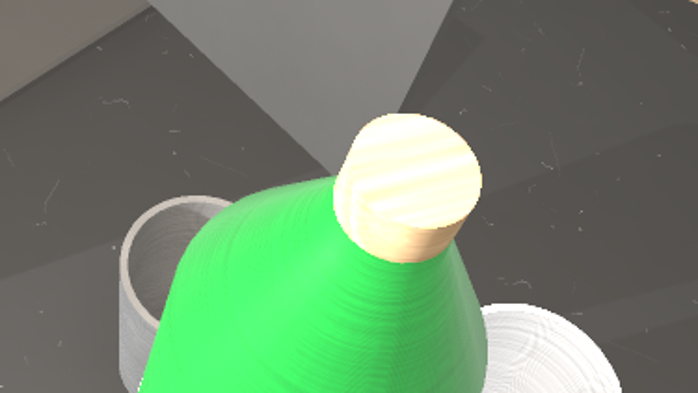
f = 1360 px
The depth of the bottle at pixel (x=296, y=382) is 33 centimetres.
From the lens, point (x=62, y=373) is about 59 centimetres away.
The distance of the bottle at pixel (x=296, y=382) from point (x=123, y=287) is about 20 centimetres.
